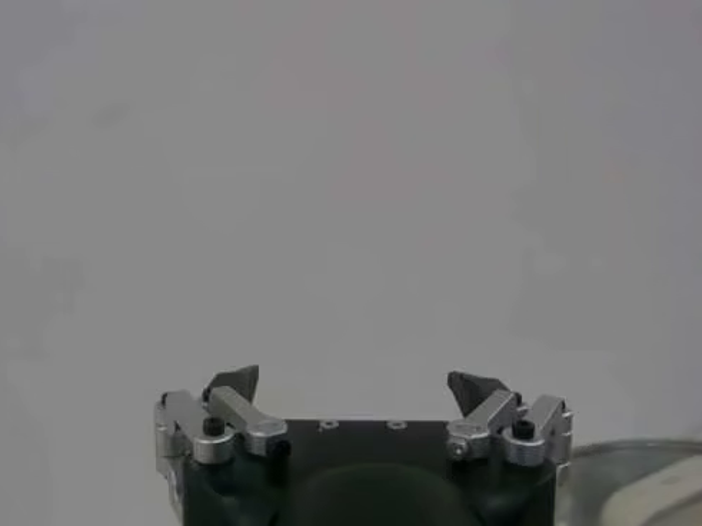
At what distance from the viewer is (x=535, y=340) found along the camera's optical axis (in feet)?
2.05

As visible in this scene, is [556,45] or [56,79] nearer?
[56,79]

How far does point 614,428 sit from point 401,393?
13.78 inches

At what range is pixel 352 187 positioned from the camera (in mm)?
530

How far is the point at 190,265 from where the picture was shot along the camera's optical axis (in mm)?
480

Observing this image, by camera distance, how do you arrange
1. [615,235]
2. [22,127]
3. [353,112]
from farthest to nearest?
[615,235]
[353,112]
[22,127]

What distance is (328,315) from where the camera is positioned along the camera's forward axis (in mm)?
526

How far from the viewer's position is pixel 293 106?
504 millimetres

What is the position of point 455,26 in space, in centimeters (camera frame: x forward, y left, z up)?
(55.8, -12.2, 27.8)

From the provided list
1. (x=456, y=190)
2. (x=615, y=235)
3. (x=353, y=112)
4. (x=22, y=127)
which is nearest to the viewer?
(x=22, y=127)

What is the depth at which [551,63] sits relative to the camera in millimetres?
606

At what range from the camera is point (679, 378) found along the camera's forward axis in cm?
72.4

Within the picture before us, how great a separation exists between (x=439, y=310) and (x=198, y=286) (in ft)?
0.93

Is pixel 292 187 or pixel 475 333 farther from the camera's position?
pixel 475 333

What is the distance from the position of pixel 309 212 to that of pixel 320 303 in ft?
0.33

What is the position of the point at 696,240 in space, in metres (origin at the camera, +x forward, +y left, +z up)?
(0.719, -0.515, 0.033)

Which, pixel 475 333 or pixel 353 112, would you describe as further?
pixel 475 333

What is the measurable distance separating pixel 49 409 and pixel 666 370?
0.81 meters

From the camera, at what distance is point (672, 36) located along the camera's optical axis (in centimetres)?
66.8

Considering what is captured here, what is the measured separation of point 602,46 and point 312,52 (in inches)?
15.65

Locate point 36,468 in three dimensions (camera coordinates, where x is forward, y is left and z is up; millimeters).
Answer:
(444, 310, -202)

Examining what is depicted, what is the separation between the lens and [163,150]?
0.47 metres

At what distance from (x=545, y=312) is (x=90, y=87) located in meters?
0.59
